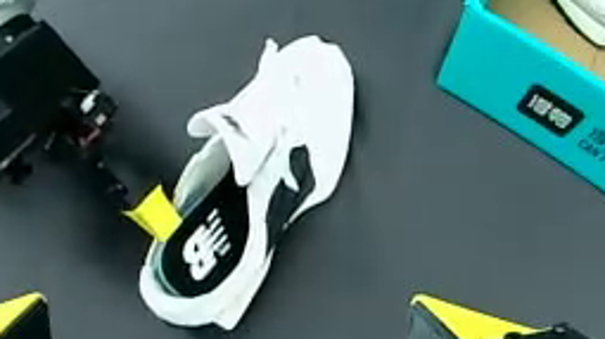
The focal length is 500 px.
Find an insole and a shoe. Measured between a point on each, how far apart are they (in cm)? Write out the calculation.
Insole: at (198, 261), depth ≈ 37.2 cm
Shoe: at (271, 157), depth ≈ 38.0 cm
Gap in the image plane ≈ 9.8 cm
Depth gap = 38.0 - 37.2 = 0.8 cm
Total distance = sqrt(gap in the image plane^2 + depth gap^2) = sqrt(9.8^2 + 0.8^2) = 9.8 cm
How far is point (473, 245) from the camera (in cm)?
41.4
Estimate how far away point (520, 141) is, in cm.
43.9
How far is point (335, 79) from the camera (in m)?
0.459
